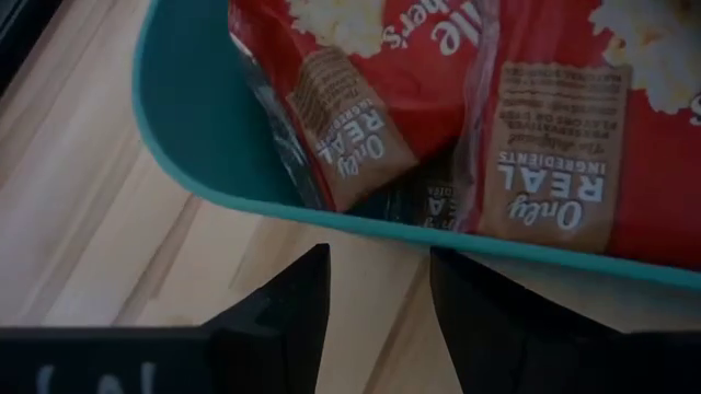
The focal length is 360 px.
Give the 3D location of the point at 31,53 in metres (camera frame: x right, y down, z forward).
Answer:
(-0.264, -0.121, 0.288)

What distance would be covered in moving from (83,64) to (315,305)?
1.003 ft

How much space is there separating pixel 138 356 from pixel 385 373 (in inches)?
5.72

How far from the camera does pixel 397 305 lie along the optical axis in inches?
6.67

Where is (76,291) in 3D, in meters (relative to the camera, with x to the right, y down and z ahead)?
(-0.169, 0.056, 0.215)

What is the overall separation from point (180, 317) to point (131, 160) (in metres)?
0.11

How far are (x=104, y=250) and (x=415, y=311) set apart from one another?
19.3 centimetres

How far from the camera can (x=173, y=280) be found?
0.663 feet

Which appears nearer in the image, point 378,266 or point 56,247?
point 378,266

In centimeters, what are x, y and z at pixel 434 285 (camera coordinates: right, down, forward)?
(2.2, 2.3, 9.6)

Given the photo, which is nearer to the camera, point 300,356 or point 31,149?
point 300,356

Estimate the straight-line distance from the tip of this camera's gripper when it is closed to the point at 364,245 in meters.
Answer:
0.07

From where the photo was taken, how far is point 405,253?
17.6 cm

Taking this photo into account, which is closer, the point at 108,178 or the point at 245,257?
the point at 245,257

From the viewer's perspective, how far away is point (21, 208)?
244mm

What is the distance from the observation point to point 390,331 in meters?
0.17

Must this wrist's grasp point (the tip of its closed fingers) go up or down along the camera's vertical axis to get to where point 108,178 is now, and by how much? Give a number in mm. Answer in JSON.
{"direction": "up", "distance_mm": 33}

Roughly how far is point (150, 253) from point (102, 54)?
0.567ft

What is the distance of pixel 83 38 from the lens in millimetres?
281

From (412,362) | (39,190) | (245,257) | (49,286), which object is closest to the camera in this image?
(412,362)

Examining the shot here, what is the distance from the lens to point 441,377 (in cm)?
15.6

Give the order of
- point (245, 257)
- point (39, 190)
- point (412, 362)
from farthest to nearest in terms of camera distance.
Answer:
1. point (39, 190)
2. point (245, 257)
3. point (412, 362)

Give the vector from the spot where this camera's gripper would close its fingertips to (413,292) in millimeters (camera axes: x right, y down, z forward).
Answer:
(19, 25, 61)

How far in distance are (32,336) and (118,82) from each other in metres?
0.28

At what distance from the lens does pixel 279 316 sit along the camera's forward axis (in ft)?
0.21

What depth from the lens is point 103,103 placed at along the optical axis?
256mm

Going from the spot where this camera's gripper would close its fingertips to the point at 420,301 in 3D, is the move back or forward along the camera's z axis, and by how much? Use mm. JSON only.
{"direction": "forward", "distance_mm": 59}
